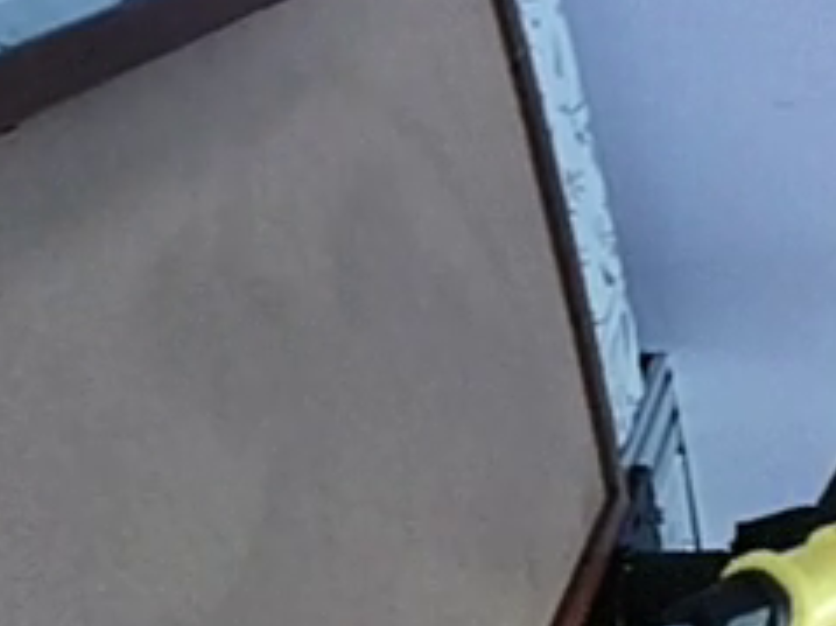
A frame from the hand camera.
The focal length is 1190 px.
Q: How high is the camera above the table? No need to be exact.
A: The lens's height over the table is 0.19 metres.
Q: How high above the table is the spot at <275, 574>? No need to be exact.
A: Relative to the table, the height of the spot at <275, 574> is 0.00 metres.
